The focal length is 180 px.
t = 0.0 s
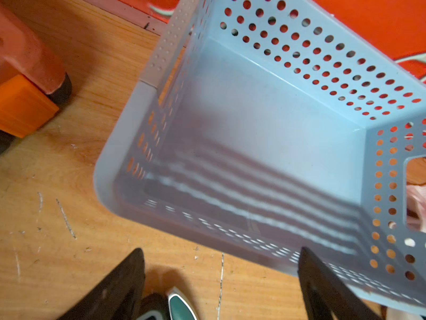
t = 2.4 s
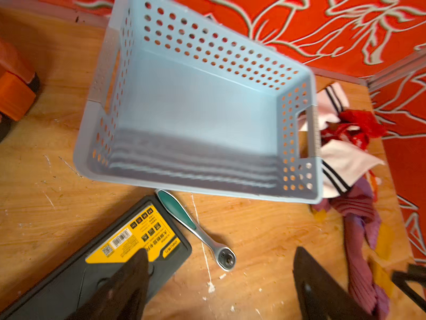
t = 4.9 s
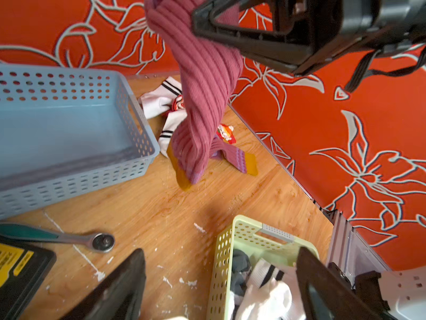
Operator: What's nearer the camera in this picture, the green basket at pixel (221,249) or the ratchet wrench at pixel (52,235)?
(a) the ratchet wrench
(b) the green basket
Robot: a
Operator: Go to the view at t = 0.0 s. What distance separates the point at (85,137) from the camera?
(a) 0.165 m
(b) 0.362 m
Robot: a
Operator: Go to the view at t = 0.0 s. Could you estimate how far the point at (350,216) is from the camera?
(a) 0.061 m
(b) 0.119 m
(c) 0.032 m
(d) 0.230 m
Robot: d
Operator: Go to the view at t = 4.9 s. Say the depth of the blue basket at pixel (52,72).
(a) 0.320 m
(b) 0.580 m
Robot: a
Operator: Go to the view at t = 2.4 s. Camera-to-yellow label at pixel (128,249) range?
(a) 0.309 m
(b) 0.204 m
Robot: b
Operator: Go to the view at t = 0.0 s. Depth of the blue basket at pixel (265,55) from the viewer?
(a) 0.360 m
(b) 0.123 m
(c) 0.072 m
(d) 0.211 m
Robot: d
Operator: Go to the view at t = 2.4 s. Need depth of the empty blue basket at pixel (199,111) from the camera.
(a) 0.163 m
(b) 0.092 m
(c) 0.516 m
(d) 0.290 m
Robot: d
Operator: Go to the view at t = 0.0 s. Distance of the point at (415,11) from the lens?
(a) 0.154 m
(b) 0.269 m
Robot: a
